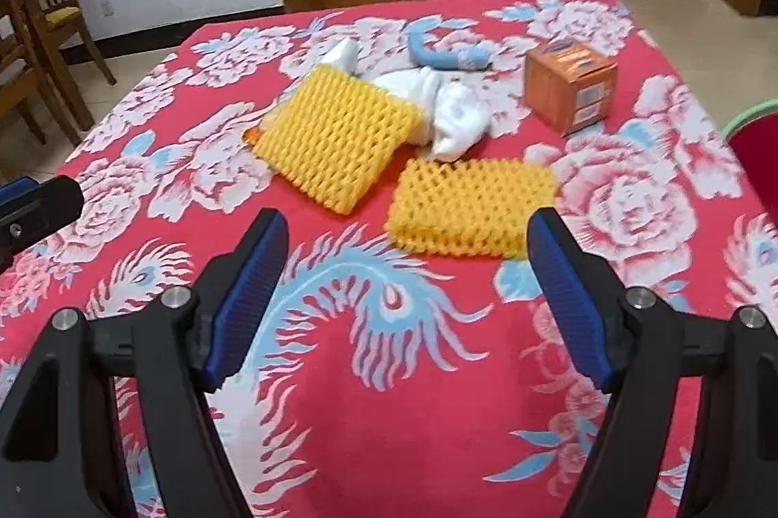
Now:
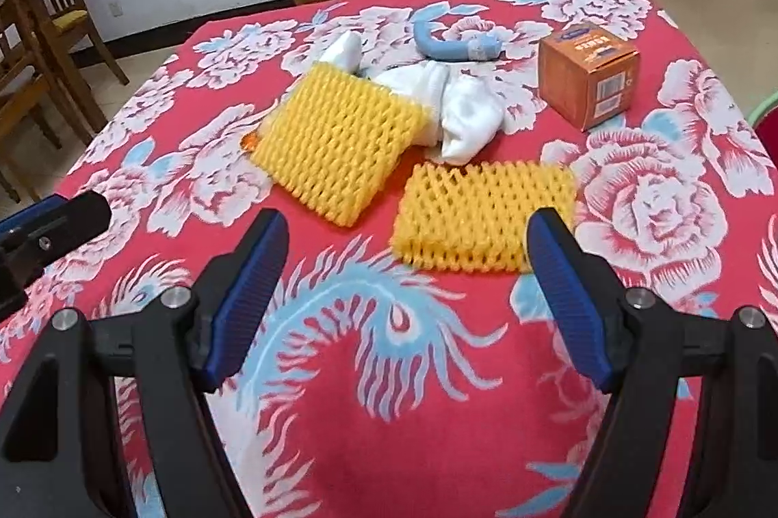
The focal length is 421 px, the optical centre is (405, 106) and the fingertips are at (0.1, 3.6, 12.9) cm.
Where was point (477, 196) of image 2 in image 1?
[465, 188]
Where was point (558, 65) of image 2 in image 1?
[542, 76]
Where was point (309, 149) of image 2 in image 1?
[311, 142]
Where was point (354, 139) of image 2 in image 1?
[353, 134]
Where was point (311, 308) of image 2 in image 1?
[309, 287]
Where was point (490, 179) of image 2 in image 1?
[478, 174]
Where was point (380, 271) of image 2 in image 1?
[374, 255]
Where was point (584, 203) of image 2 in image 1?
[563, 199]
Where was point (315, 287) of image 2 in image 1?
[313, 268]
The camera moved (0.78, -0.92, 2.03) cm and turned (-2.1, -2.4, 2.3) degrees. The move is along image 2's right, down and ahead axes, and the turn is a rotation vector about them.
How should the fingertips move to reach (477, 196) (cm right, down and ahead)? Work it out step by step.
Same point in image 1: (465, 188)
Lens distortion: small
With the camera's turn undone = (465, 188) rotated by (2.1, 2.4, -2.3) degrees = (486, 170)
Disparity in y = 170 − 196 = -26 px
Pixels from centre = 170 − 106 = 64 px
Depth = (focal length × move down − pixels from centre × move ahead) / disparity = (421 × (-0.92) − 64 × 2.03) / (-26) = (-387.32 − 129.92) / (-26) = -517.24 / (-26) = 19.9 cm
Right of the camera ≈ 3.5 cm
Down from the camera ≈ 4.4 cm
From the fingertips = (right, down, depth) − fingertips = (3.5, 4.4, 19.9) − (0.1, 3.6, 12.9) = (3.4, 0.8, 7.0) cm
If I closed now, would that point be between the fingertips? no
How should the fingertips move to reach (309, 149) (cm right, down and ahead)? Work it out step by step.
Same point in image 1: (311, 142)
Lens distortion: small
With the camera's turn undone = (311, 142) rotated by (2.1, 2.4, -2.3) degrees = (331, 130)
Disparity in x = 331 − 309 = 22 px
Pixels from centre = 331 − 405 = -74 px
Depth = (focal length × move right − pixels from centre × move ahead) / disparity = (421 × 0.78 − (-74) × 2.03) / 22 = (328.38 − (-150.22)) / 22 = 478.6 / 22 = 21.8 cm
Right of the camera = (x − centre x) × depth / focal length = (309 − 405) × 21.8 / 421 = -5.0 cm
Down from the camera = (y − centre y) × depth / focal length = (149 − 106) × 21.8 / 421 = 2.2 cm
From the fingertips = (right, down, depth) − fingertips = (-5.0, 2.2, 21.8) − (0.1, 3.6, 12.9) = (-5.1, -1.4, 8.9) cm
If I closed now, would that point be between the fingertips? no
